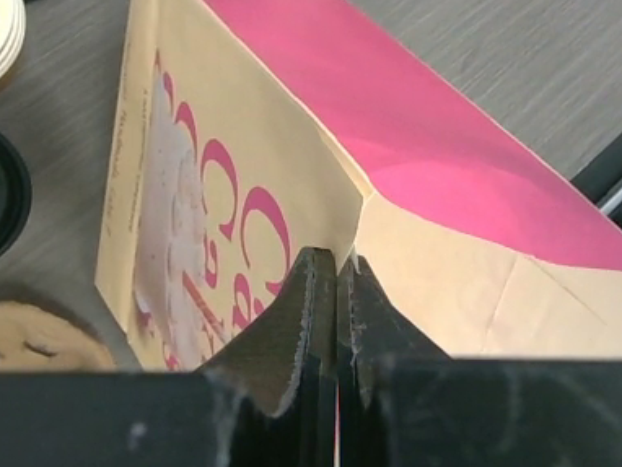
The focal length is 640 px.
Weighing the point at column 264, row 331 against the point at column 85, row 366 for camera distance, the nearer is the point at column 264, row 331.
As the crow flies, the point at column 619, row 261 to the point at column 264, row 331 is 11.7 cm.
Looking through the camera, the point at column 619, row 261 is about 16.9 cm away.
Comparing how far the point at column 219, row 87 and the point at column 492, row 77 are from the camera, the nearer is the point at column 219, row 87.
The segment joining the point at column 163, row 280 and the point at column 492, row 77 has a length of 38.4 cm.
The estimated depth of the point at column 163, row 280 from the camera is 28.7 cm.
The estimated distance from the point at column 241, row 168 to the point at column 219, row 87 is 3.1 cm.
